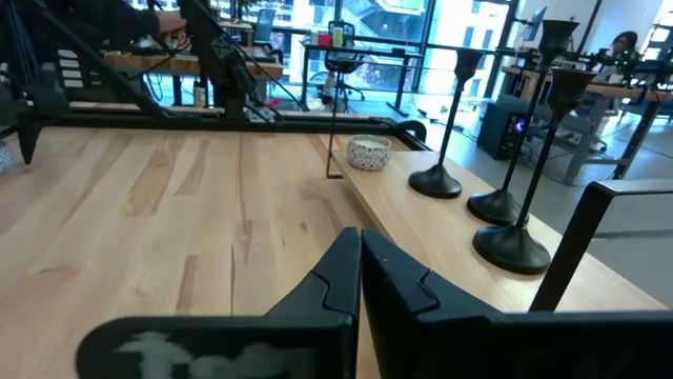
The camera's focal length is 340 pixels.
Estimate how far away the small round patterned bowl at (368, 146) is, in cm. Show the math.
True size ≈ 5.8 cm
Edges: (347, 152), (389, 152)
Size in pixels = 389 - 347 = 42 px
Depth = focal length * true size / size in pixels = 340 * 5.8 / 42 = 47.0 cm
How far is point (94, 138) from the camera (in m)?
0.60
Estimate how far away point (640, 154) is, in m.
3.55
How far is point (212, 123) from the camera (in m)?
0.70
